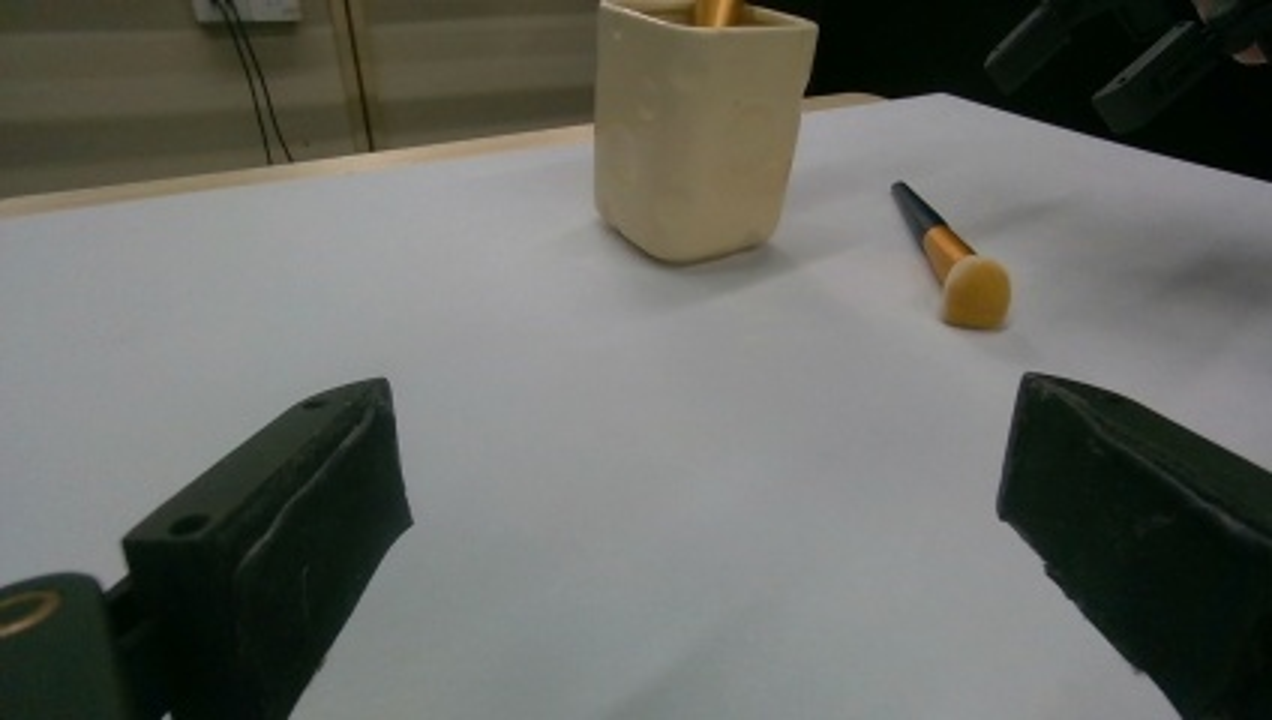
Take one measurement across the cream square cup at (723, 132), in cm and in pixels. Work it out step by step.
Actual size: about 9.7 cm
Edge pixels: (594, 129), (795, 135)
Apparent size = sqrt((795 - 594)^2 + (135 - 129)^2) = 201 px
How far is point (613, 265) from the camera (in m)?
0.322
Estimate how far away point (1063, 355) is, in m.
0.284
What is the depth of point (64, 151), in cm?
110.4
